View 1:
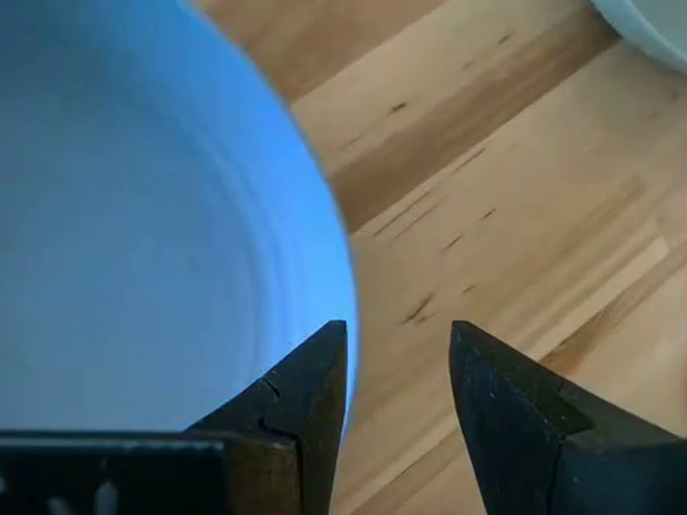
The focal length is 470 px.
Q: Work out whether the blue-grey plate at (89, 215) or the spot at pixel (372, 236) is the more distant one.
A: Between the blue-grey plate at (89, 215) and the spot at pixel (372, 236), the object deeper in the scene is the spot at pixel (372, 236).
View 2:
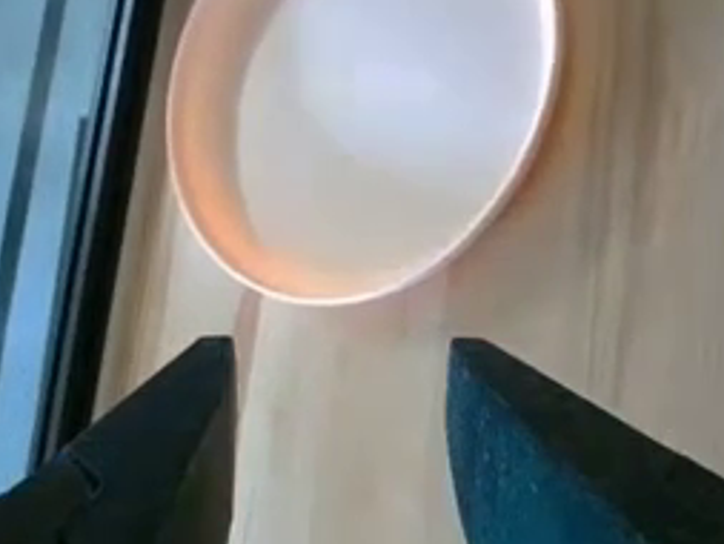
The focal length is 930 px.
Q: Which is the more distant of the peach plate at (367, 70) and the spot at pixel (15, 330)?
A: Checking the peach plate at (367, 70) against the spot at pixel (15, 330), the farther from the camera turns out to be the spot at pixel (15, 330).
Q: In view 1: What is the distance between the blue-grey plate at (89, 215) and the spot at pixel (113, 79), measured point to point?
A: Going straight from the blue-grey plate at (89, 215) to the spot at pixel (113, 79) covers 1.5 inches.
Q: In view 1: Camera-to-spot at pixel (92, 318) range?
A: The depth of the spot at pixel (92, 318) is 5.4 inches.
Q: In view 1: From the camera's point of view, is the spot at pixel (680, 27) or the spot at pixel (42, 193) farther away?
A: Measured from the camera, the farther of the spot at pixel (42, 193) and the spot at pixel (680, 27) is the spot at pixel (680, 27).
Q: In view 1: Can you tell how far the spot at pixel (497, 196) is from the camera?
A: The depth of the spot at pixel (497, 196) is 6.4 inches.
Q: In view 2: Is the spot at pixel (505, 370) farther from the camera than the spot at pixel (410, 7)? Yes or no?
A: No
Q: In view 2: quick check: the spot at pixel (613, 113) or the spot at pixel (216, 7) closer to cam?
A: For the spot at pixel (613, 113) versus the spot at pixel (216, 7), closer to the camera is the spot at pixel (613, 113).
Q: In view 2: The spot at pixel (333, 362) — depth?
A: The estimated depth of the spot at pixel (333, 362) from the camera is 14.9 inches.
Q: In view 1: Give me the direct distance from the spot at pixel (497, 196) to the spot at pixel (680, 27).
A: From the spot at pixel (497, 196) to the spot at pixel (680, 27) it is 3.8 inches.
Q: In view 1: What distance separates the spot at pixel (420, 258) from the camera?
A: The distance between the lens and the spot at pixel (420, 258) is 6.3 inches.
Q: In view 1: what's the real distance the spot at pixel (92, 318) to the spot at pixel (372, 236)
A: Measured in 3D, the distance from the spot at pixel (92, 318) to the spot at pixel (372, 236) is 3.5 inches.
